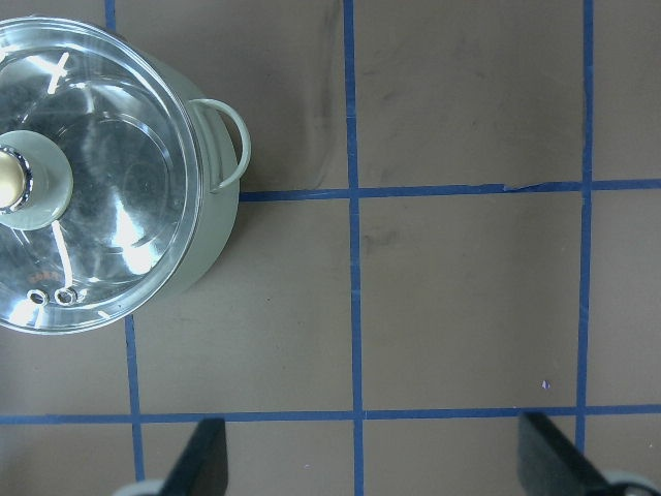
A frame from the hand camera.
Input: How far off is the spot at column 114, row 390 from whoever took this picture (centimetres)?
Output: 52.2 centimetres
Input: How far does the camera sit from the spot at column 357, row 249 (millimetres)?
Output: 497 millimetres
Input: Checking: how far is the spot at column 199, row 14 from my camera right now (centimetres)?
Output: 47.8 centimetres
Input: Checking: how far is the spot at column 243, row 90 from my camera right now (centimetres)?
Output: 48.4 centimetres
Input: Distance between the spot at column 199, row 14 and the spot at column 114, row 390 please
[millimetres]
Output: 406 millimetres
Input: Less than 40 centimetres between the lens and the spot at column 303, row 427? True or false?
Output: false
